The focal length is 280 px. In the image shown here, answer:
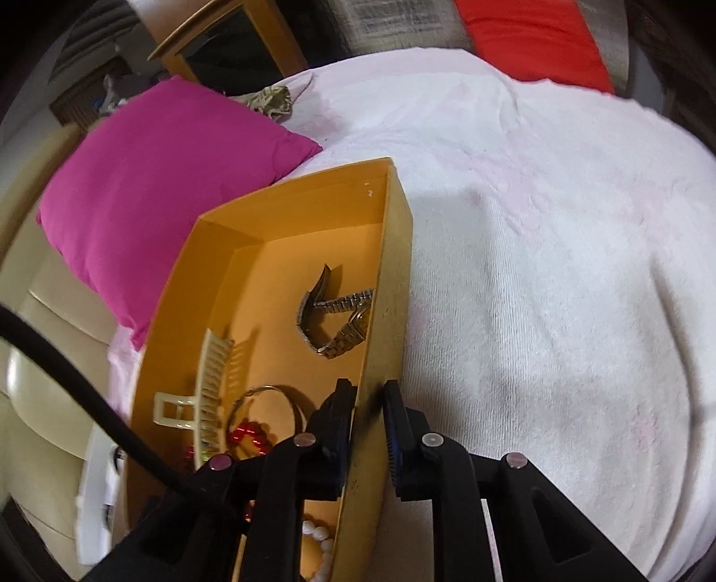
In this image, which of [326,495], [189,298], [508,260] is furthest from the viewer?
[189,298]

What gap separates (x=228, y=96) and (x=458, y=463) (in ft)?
3.245

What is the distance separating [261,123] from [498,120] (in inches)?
12.92

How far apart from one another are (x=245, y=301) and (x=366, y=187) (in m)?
0.142

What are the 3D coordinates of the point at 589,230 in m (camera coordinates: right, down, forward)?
(0.183, -0.068, 0.159)

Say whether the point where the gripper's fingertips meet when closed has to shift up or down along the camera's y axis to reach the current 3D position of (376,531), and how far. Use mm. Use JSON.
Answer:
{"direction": "down", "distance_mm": 85}

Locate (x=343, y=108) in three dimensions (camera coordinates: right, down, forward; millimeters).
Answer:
(-34, -358, 379)

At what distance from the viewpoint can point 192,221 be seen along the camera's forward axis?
0.269m

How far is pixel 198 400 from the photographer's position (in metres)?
0.179

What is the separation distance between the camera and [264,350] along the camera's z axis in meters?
0.201

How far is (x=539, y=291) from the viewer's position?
155 millimetres

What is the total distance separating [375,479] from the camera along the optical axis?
11.7 cm

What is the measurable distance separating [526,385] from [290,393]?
14.9 cm

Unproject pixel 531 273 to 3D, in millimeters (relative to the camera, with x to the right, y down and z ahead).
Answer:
(115, -28, 163)

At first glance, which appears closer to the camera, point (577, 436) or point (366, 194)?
point (577, 436)

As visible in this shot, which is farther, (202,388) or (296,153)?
(296,153)

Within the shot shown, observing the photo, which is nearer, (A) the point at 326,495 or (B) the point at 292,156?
(A) the point at 326,495

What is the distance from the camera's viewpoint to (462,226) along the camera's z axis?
0.643 ft

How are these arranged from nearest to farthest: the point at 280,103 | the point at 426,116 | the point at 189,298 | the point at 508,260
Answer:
the point at 508,260, the point at 189,298, the point at 426,116, the point at 280,103

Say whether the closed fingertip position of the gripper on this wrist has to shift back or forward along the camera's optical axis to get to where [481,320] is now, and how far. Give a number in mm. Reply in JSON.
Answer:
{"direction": "forward", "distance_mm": 31}

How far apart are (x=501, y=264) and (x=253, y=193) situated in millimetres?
204

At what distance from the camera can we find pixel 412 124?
0.316 meters

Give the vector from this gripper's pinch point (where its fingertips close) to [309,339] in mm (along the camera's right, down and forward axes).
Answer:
(-38, -20, 58)

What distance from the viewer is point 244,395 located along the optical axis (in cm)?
18.8

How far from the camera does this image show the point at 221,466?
6.5 centimetres

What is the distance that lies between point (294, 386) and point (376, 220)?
0.139 metres

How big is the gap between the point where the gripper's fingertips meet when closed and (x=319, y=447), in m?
0.053
